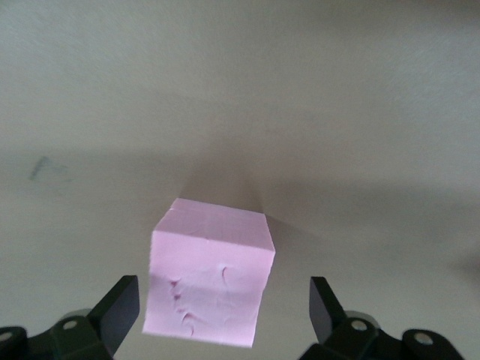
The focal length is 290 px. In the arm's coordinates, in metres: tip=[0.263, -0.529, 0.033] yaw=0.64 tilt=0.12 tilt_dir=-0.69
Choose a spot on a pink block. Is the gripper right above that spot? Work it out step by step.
Pink block: at (212, 254)
Spot straight below the gripper: (224, 293)
Error right in the image ≈ -0.004 m
Error up in the image ≈ 0.032 m
Image right, in the arm's axes = (cos(yaw), sin(yaw)) = (cos(0.64), sin(0.64)) = (0.802, 0.597)
Image up, in the arm's axes = (-sin(yaw), cos(yaw)) = (-0.597, 0.802)
Move = error right × image right + error up × image up = -0.004 × (0.802, 0.597) + 0.032 × (-0.597, 0.802) = (-0.022, 0.023) m
New position = tip + move = (0.263, -0.529) + (-0.022, 0.023) = (0.241, -0.506) m
Distance to move = √((-0.022)² + 0.023²) = 0.032 m
Lined up (within 0.02 m)? 0.032 ≥ 0.02, so no
